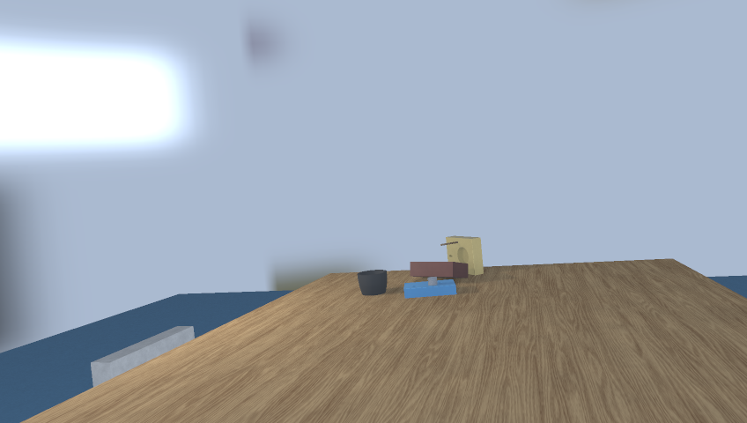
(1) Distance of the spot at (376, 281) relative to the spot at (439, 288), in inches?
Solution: 5.5
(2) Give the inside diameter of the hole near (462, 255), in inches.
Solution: 1.8
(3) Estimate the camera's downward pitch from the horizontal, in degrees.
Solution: 2
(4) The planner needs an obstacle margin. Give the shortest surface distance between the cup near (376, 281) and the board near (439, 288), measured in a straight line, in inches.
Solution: 1.6
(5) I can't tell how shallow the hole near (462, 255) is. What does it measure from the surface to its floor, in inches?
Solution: 0.5
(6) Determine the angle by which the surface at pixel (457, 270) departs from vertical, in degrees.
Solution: 0
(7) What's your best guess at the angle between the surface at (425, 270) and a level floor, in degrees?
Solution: 77
